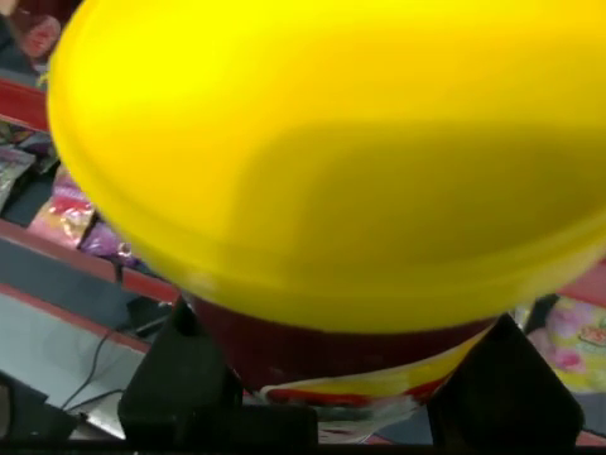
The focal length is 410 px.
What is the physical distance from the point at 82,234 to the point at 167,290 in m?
0.200

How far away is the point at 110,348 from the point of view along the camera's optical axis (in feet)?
3.630

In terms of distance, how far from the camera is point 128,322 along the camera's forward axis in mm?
1067

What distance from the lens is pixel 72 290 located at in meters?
1.112

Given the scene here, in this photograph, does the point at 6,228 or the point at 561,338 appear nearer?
the point at 561,338

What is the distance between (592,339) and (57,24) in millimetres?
724

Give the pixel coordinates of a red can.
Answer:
(330, 360)

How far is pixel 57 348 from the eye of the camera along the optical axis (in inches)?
44.19

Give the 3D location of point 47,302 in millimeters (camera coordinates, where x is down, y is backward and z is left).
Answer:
(203, -1096, 691)

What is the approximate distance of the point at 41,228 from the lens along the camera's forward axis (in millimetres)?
777

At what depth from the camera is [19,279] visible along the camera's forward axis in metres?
1.126

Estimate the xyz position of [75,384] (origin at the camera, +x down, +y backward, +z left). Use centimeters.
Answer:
(42.0, -108.6, 61.0)

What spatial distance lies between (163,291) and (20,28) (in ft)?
1.613

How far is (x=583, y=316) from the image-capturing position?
1.880 feet

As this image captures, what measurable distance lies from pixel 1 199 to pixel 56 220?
12.8cm

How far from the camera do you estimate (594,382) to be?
627mm
